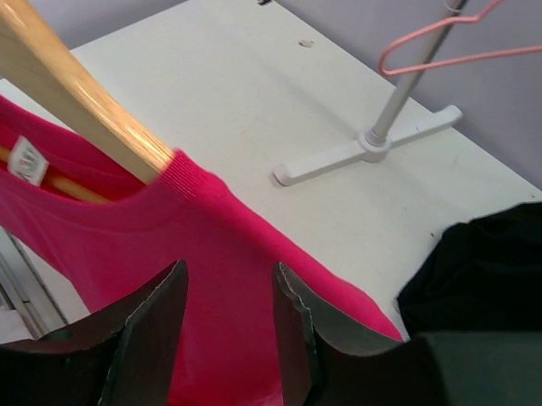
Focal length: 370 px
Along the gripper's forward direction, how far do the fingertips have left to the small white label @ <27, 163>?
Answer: Roughly 7.1 centimeters
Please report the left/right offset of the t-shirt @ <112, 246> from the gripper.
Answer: 6.5 centimeters left
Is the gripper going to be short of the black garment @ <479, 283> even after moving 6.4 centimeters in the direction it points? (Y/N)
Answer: Y
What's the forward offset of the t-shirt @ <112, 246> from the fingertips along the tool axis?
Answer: Roughly 3.4 centimeters
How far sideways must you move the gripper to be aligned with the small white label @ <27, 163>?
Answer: 11.3 centimeters left
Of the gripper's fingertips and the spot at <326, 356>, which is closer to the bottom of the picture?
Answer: The spot at <326, 356>
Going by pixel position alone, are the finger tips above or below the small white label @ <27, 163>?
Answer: Below
